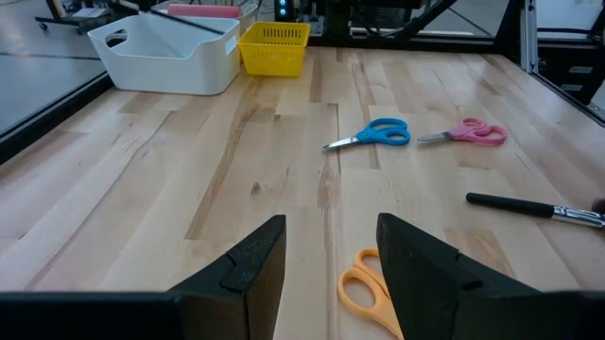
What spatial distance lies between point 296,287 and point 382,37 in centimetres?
61.6

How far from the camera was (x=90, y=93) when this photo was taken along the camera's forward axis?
451 millimetres

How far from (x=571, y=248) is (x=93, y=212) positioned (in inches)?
16.54

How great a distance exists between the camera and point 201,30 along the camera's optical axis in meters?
0.534

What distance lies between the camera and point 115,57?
443 mm

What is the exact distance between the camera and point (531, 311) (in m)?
0.043

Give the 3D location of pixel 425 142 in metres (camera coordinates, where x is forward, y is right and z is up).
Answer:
(0.382, 0.151, 0.039)

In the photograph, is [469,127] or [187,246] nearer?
[187,246]

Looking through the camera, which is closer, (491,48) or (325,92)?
(325,92)

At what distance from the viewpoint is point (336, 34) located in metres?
0.675

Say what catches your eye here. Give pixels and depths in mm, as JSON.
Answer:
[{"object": "orange scissors", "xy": [364, 293], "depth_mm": 221}]

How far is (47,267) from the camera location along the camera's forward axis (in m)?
0.231

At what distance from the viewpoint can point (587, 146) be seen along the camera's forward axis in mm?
382

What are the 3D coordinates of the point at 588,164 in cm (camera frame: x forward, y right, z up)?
(35.1, 32.8, 1.0)

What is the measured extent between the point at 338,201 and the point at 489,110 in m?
0.313

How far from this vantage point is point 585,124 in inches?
16.90

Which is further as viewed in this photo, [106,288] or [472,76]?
[472,76]

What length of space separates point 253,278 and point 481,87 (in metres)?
0.579
